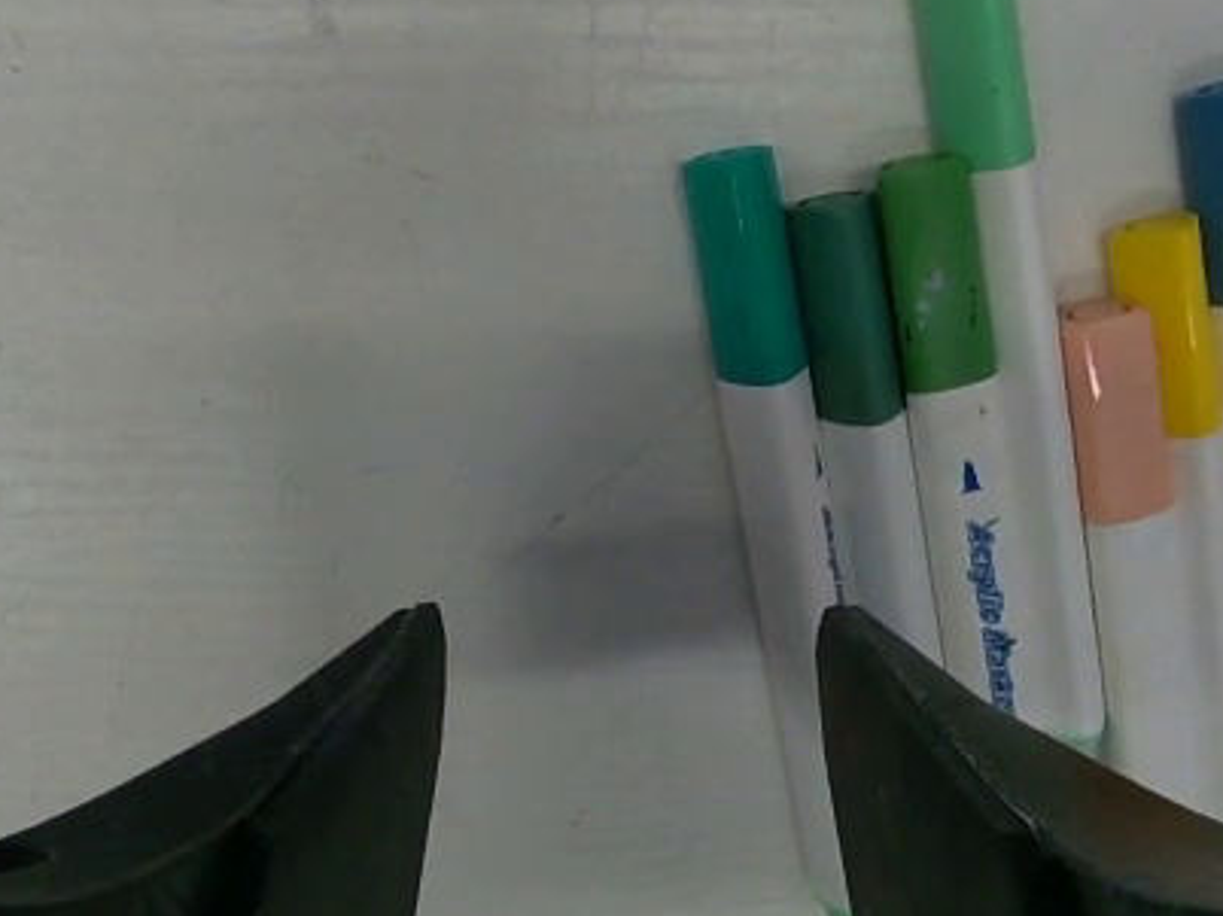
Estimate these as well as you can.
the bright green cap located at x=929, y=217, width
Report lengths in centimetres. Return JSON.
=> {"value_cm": 1.3}
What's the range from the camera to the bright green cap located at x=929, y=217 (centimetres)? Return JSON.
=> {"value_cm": 15.8}
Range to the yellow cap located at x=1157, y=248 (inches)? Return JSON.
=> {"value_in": 6.5}
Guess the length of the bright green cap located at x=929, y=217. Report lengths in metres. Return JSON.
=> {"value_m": 0.031}
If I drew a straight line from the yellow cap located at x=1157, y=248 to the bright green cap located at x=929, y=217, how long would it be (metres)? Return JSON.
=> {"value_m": 0.034}
